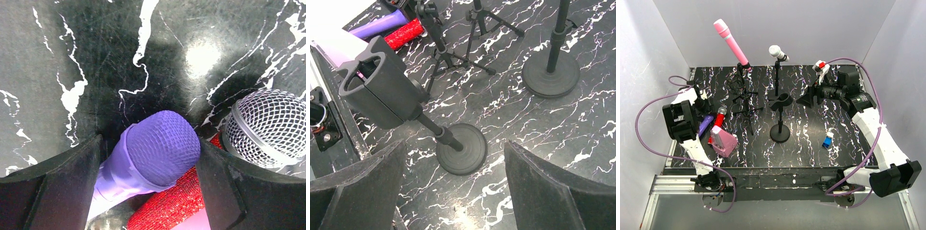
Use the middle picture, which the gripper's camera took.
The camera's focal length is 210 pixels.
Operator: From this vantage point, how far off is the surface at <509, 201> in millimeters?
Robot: 399 mm
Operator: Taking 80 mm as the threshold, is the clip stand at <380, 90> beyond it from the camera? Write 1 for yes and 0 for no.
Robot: 1
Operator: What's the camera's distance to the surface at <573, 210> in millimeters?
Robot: 62 mm
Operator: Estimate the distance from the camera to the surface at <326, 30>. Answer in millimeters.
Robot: 380 mm
